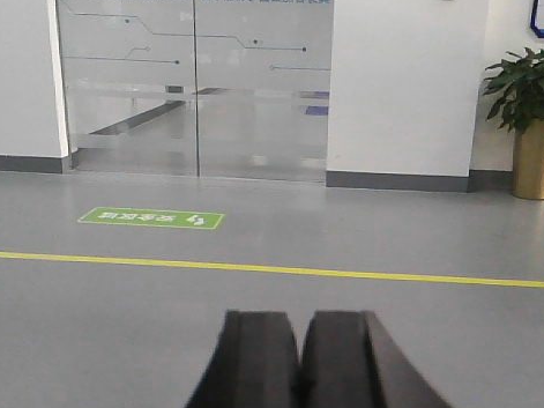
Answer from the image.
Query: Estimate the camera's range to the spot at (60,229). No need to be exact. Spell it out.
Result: Two hundred ninety-two centimetres
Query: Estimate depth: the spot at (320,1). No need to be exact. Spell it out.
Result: Three hundred fifty-two centimetres
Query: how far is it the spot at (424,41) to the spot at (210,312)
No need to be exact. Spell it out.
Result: Two hundred twenty-seven centimetres
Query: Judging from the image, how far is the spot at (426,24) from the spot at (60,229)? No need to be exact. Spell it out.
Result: Two hundred thirty-nine centimetres
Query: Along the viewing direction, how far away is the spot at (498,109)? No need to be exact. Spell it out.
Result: Three hundred fifty-three centimetres
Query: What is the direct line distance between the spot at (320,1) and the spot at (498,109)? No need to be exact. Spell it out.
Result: One hundred thirty centimetres
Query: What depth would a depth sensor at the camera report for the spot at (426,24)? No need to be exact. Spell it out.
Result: Three hundred forty-three centimetres
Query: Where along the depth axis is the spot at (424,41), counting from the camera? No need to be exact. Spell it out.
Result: Three hundred forty-six centimetres
